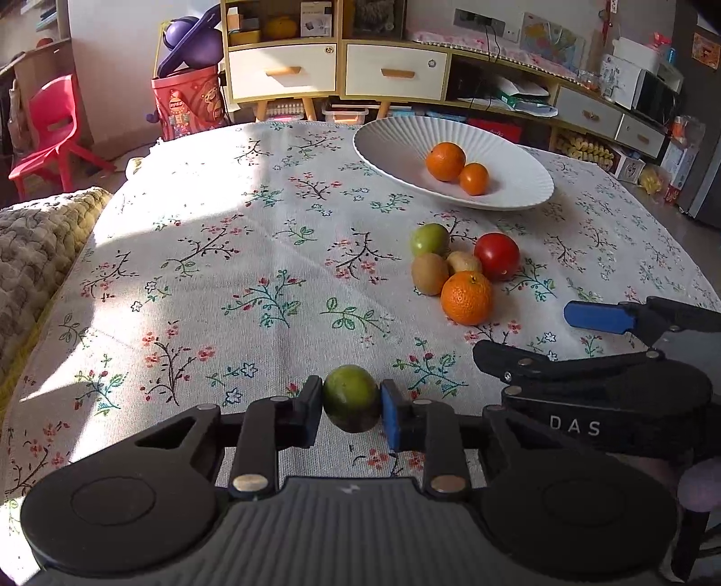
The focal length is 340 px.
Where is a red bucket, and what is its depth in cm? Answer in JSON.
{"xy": [189, 98], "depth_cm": 89.9}
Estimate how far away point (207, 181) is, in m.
0.31
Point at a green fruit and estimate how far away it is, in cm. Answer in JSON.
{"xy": [351, 395], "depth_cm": 13.7}
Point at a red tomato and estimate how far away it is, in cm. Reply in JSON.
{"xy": [496, 251], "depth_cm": 22.4}
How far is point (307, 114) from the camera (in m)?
1.08
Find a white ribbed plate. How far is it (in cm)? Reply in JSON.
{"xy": [394, 145], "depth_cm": 33.5}
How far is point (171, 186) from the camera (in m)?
0.30
